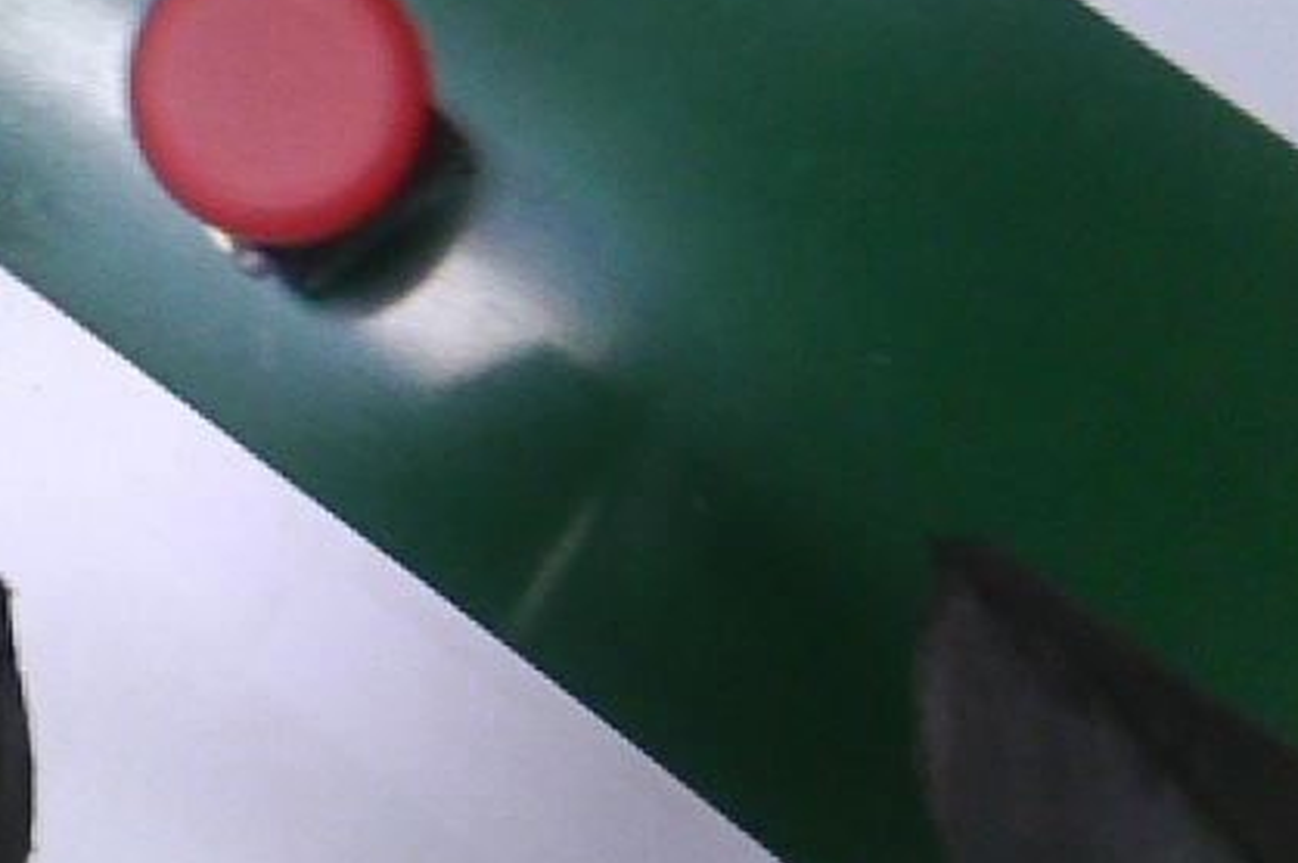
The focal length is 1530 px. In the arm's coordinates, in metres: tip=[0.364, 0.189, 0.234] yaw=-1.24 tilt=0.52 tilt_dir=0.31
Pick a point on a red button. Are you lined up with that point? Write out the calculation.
Red button: pixel (277, 72)
Going straight down, the gripper lands at: (488, 589)
Offset right in the image ~ -0.025 m
Offset up in the image ~ 0.067 m
Image right, in the arm's axes = (cos(yaw), sin(yaw)) = (cos(-1.24), sin(-1.24)) = (0.325, -0.946)
Image up, in the arm's axes = (-sin(yaw), cos(yaw)) = (0.946, 0.325)
Move = offset right * image right + offset up * image up = -0.025 * (0.325, -0.946) + 0.067 * (0.946, 0.325) = (0.055, 0.045) m
Goal = tip + move = (0.364, 0.189) + (0.055, 0.045) = (0.419, 0.234) m
Length of the move = sqrt(0.055**2 + 0.045**2) = 0.071 m
Lined up (within 0.02 m)? 0.071 >= 0.02, so no
